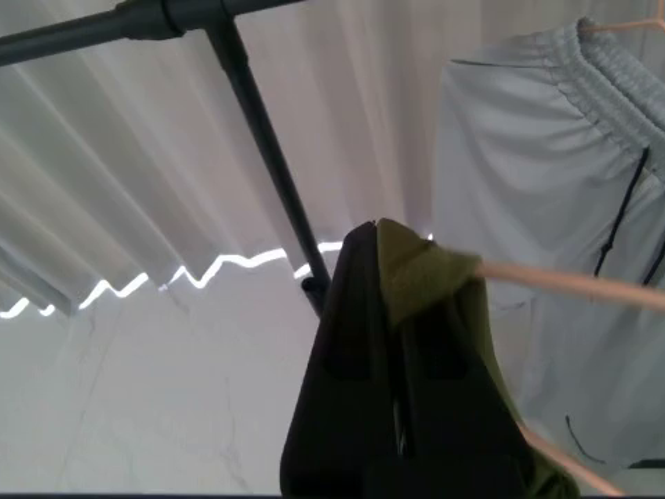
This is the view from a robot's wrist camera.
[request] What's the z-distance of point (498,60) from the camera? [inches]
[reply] Approximately 18.6 inches.
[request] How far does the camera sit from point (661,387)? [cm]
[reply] Approximately 54.8 centimetres.
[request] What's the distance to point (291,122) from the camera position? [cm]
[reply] Approximately 117.0 centimetres.
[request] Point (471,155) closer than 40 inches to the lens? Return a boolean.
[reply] True
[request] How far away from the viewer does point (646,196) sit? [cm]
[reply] Approximately 41.6 centimetres.
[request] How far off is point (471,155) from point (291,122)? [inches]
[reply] Approximately 26.9 inches.
